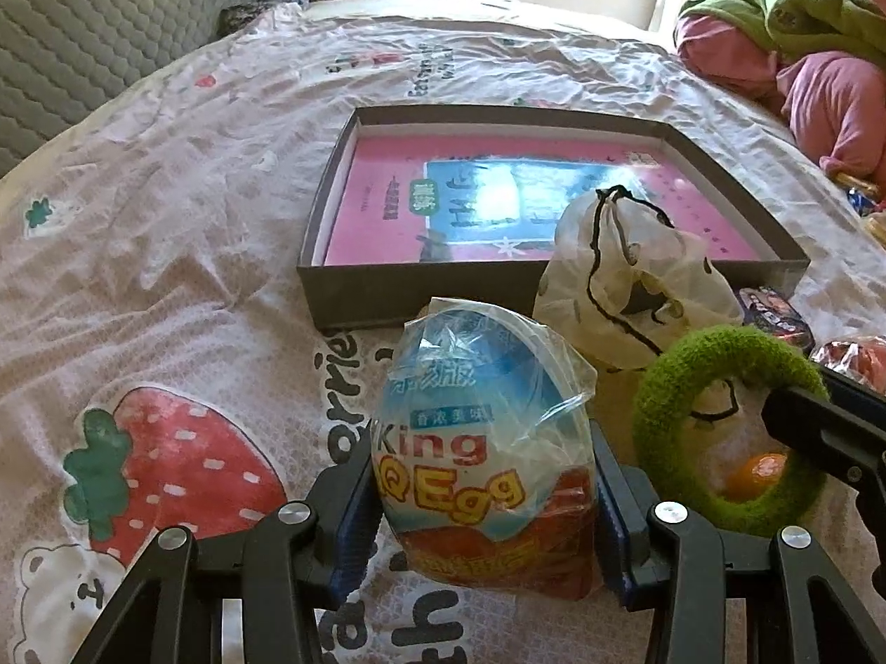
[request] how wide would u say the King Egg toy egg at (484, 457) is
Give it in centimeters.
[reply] ~4.6 cm
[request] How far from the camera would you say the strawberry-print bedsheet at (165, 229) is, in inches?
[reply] ~9.0 in
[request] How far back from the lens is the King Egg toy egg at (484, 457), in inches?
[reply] ~3.0 in
